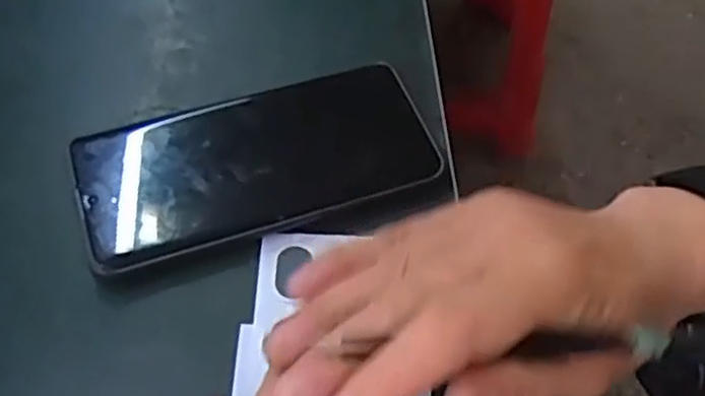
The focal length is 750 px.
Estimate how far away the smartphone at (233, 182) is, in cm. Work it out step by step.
Edges: (80, 210), (422, 121)
Real span parallel to the image plane ~ 16.4 cm
Span in the image = sqrt((422 - 80)**2 + (210 - 121)**2) = 353 px
Distance from the camera = focal length * real span / span in the image = 750 * 16.4 / 353 = 34.8 cm
